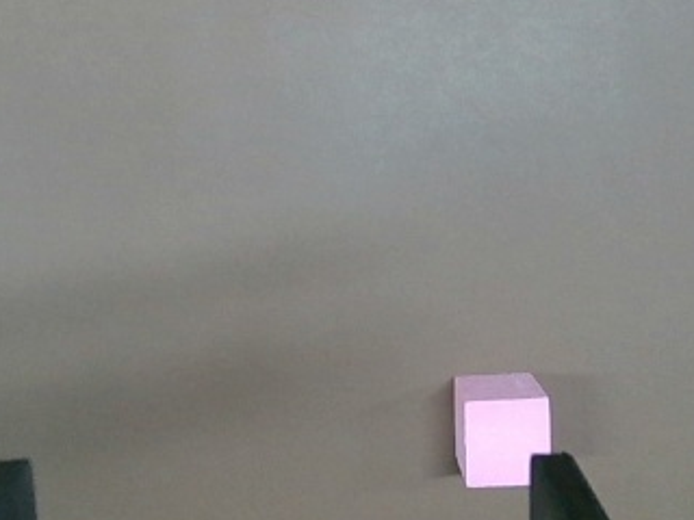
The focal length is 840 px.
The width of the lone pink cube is 6.6 centimeters.
